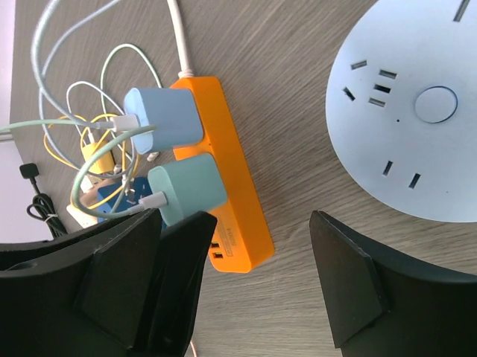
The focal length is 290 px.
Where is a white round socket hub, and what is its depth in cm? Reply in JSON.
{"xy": [401, 92], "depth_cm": 12.3}
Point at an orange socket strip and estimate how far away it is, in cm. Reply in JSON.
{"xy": [242, 243], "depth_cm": 21.9}
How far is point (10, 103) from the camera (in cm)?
75.6
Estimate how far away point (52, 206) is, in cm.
71.4
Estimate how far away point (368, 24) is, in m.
0.126
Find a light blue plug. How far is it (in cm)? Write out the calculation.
Position in the image: (191, 184)
Opposite edges: (165, 195), (219, 174)
Size in pixels = sqrt((219 - 165)**2 + (195 - 174)**2) = 58 px
True size ~ 4.2 cm
Depth = focal length * true size / size in pixels = 290 * 4.2 / 58 = 21.0 cm
